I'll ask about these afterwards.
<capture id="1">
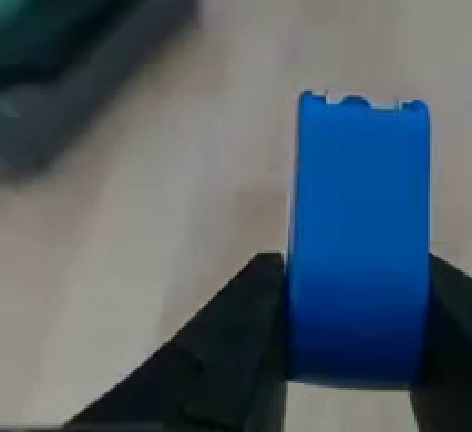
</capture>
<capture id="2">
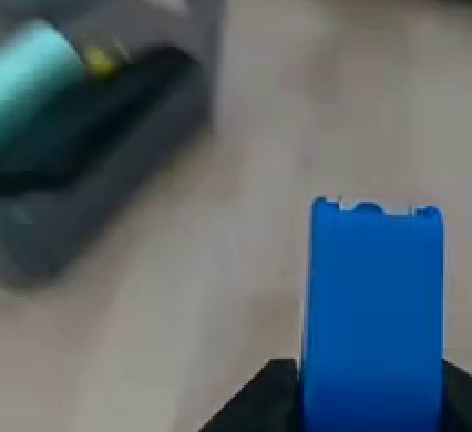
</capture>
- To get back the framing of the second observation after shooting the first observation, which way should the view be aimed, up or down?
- Up
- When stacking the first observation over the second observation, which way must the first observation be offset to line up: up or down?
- Down
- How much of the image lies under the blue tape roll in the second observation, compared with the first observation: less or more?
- Less
